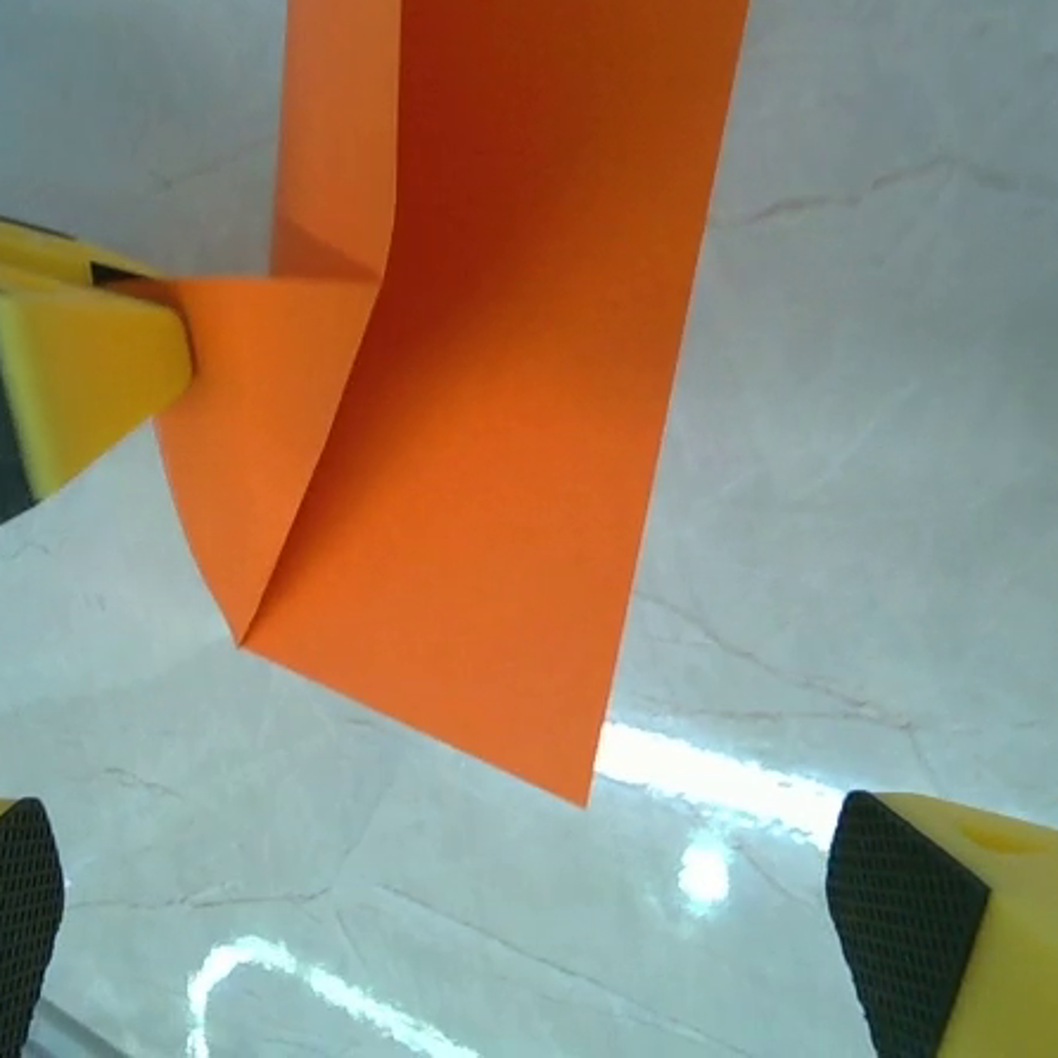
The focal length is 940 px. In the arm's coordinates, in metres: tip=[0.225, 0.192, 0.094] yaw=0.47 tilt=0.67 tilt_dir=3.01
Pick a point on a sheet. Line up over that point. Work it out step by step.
Sheet: pixel (487, 392)
Going straight down, the gripper lands at: (710, 648)
Offset right in the image ≈ -0.044 m
Offset up in the image ≈ 0.046 m
Image right, in the arm's axes = (cos(yaw), sin(yaw)) = (cos(0.47), sin(0.47)) = (0.892, 0.453)
Image up, in the arm's axes = (-sin(yaw), cos(yaw)) = (-0.453, 0.892)
Move = offset right * image right + offset up * image up = -0.044 * (0.892, 0.453) + 0.046 * (-0.453, 0.892) = (-0.060, 0.021) m
Goal = tip + move = (0.225, 0.192) + (-0.060, 0.021) = (0.165, 0.213) m
Distance to move = sqrt((-0.060)^2 + 0.021^2) = 0.064 m
Lined up to begin with (within 0.02 m)? 0.064 >= 0.02, so no
